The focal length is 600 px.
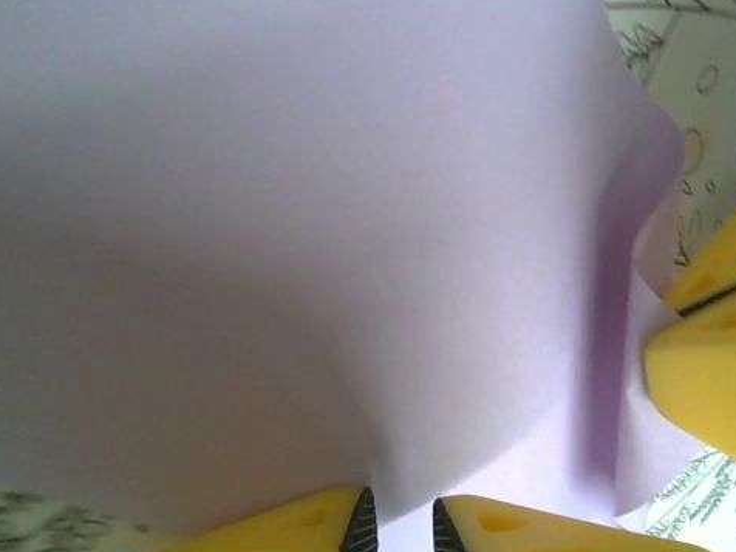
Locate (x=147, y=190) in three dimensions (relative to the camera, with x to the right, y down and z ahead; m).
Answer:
(-0.024, -0.009, 0.069)

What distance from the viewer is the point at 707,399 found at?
0.088 metres

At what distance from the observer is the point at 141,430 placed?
0.248 feet

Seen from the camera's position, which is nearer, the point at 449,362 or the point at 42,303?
the point at 42,303

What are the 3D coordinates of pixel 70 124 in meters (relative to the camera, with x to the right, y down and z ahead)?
(-0.030, -0.015, 0.064)

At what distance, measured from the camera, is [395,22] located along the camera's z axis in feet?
0.257

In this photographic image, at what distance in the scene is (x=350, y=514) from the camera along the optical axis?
0.258 feet

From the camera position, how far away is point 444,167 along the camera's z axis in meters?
0.087

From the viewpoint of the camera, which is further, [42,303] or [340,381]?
[340,381]

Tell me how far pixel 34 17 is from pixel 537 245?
0.244 feet

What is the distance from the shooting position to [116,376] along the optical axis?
7.3 cm

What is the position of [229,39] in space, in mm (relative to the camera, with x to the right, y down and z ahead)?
(-15, -27, 70)

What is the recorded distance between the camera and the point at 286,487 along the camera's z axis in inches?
3.44

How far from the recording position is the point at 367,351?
3.48 inches

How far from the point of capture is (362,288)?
86mm

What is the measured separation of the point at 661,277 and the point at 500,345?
3.7cm

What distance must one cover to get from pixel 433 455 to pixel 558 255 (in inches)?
1.59

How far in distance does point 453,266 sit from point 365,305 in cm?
1.6

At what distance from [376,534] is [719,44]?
0.358 ft

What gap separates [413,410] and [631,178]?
58mm

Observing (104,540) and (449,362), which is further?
(449,362)
